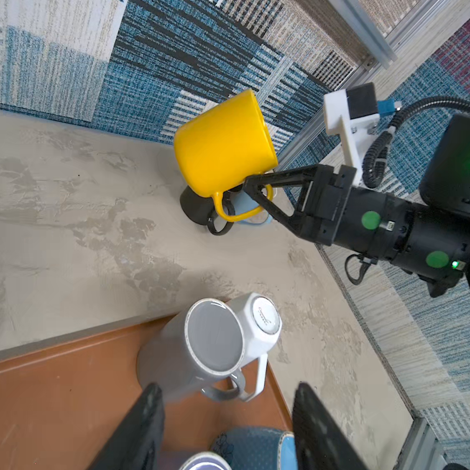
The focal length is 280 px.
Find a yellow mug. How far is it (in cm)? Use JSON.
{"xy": [223, 143], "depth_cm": 27.6}
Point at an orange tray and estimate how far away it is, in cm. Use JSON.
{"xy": [11, 427], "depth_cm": 24.9}
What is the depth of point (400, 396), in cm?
66.8
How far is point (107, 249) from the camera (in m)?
0.396
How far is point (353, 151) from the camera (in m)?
0.258
